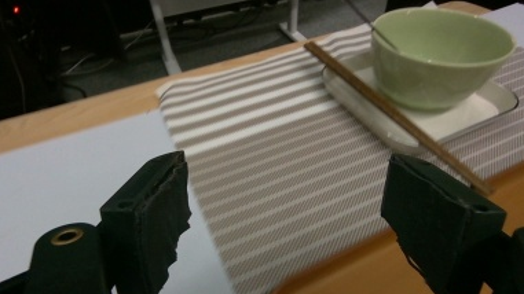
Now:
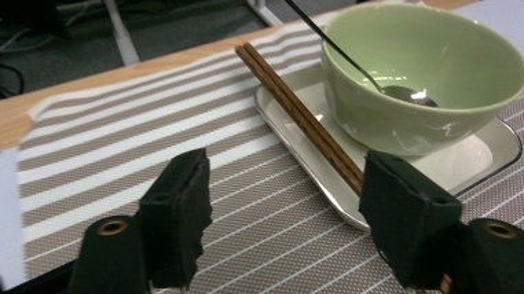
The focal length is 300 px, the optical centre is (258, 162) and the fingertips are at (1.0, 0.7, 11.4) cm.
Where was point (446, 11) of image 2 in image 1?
[456, 12]
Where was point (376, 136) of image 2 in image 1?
[411, 94]
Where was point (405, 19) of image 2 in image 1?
[428, 20]
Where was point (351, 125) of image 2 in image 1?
[393, 89]
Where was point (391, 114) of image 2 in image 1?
[422, 74]
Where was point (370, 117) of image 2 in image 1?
[407, 79]
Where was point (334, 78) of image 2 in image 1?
[382, 53]
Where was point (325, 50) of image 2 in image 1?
[374, 36]
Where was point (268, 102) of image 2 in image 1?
[332, 78]
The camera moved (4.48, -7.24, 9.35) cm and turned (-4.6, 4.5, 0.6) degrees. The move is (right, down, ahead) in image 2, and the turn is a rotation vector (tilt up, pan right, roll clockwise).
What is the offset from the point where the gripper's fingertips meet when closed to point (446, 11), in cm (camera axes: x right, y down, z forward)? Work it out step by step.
Same point in image 1: (456, 12)
Lens distortion: small
With the camera's turn undone = (456, 12) rotated by (4.6, -4.5, -0.6) degrees = (430, -13)
Disparity in y = -13 − 11 = -24 px
Pixels from centre = -13 − 162 = -175 px
Depth = (focal length × move down − pixels from centre × move ahead) ÷ disparity = (300 × (-7.24) − (-175) × 9.35) ÷ (-24) = (-2172 − (-1636.25)) ÷ (-24) = -535.75 ÷ (-24) = 22.3 cm
Right of the camera ≈ 14.1 cm
Down from the camera ≈ -11.4 cm
Offset = (right, down, depth) − fingertips = (14.1, -11.4, 22.3) − (1.0, 0.7, 11.4) = (13.1, -12.1, 10.9) cm
Is that point where the fingertips would close? no
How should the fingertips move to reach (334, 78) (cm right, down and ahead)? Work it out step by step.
Same point in image 1: (382, 53)
Lens distortion: small
With the camera's turn undone = (382, 53) rotated by (4.6, -4.5, -0.6) degrees = (358, 27)
Disparity in y = 27 − 78 = -51 px
Pixels from centre = 27 − 162 = -135 px
Depth = (focal length × move down − pixels from centre × move ahead) ÷ disparity = (300 × (-7.24) − (-135) × 9.35) ÷ (-51) = (-2172 − (-1262.25)) ÷ (-51) = -909.75 ÷ (-51) = 17.8 cm
Right of the camera = (x − centre x) × depth ÷ focal length = (334 − 258) × 17.8 ÷ 300 = 4.5 cm
Down from the camera = (y − centre y) × depth ÷ focal length = (78 − 162) × 17.8 ÷ 300 = -5.0 cm
Offset = (right, down, depth) − fingertips = (4.5, -5.0, 17.8) − (1.0, 0.7, 11.4) = (3.5, -5.7, 6.4) cm
Is that point where the fingertips would close? no
